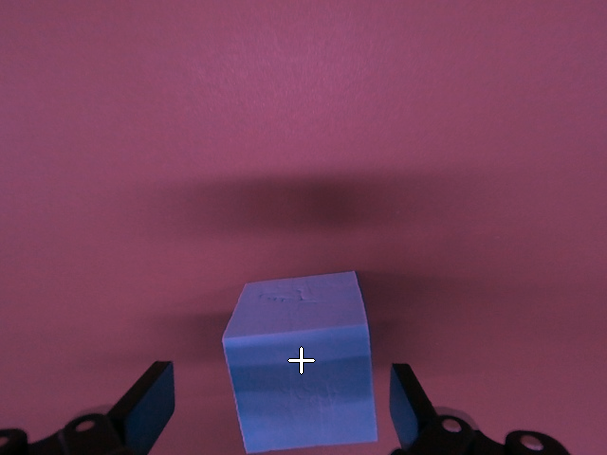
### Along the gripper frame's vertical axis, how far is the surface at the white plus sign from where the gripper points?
0.016 m up

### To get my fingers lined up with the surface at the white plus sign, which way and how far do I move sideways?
0.008 m right

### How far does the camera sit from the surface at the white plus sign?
approximately 0.138 m

